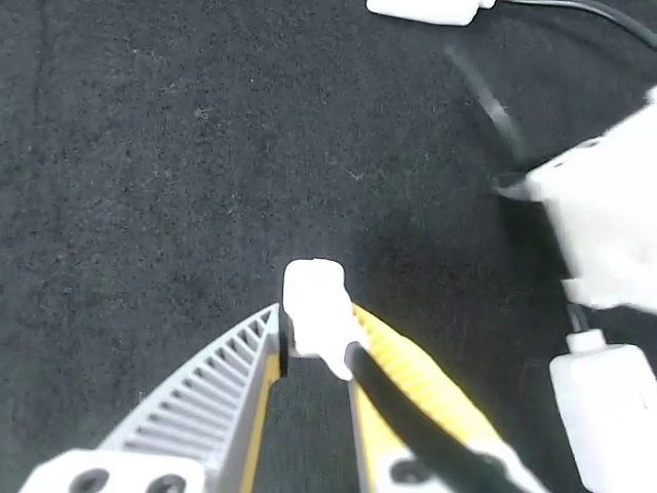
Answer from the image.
(1) In terms of depth, which comes first from the camera: the spot at (70, 39) or the white plug at pixel (313, 293)? Use a full sentence.
Solution: Looking at the spot at (70, 39) and the white plug at pixel (313, 293), the camera sits closer to the white plug at pixel (313, 293).
(2) Estimate how far from the lens the spot at (408, 333) is. Use a full sentence.
Solution: Along the camera's viewing axis, the spot at (408, 333) is 7.3 inches out.
(3) How far into the scene is the spot at (487, 307), counting from the camera? Tell me briefly.
Solution: The spot at (487, 307) is at a depth of 7.4 inches.
